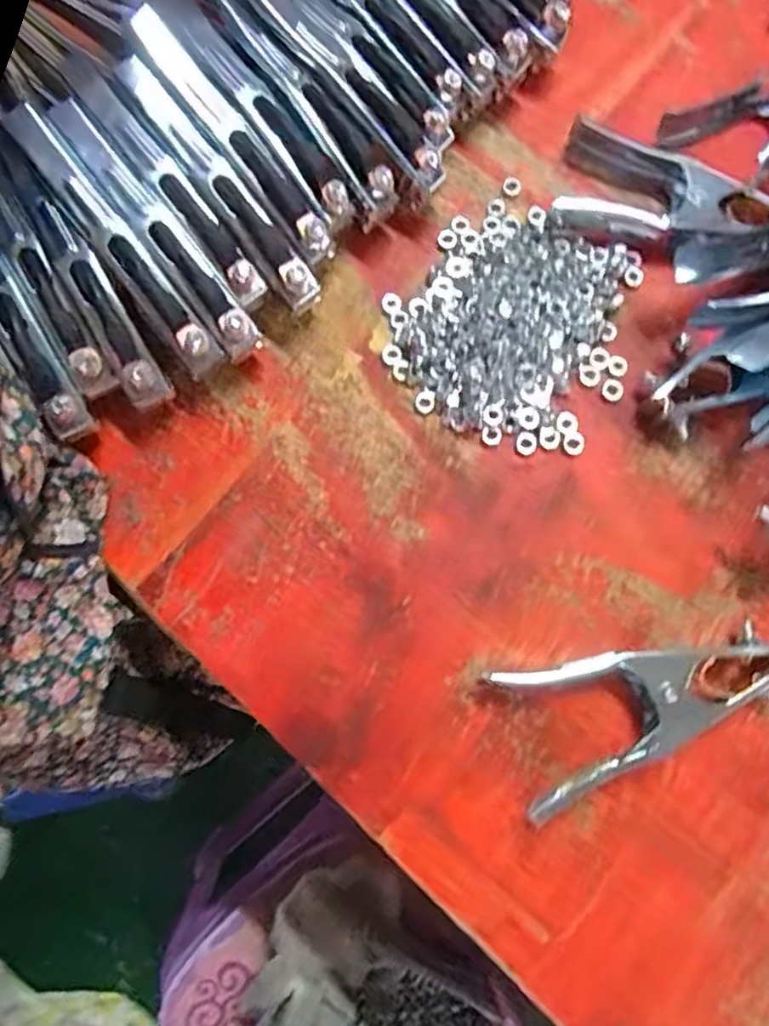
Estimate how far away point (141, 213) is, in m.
0.38
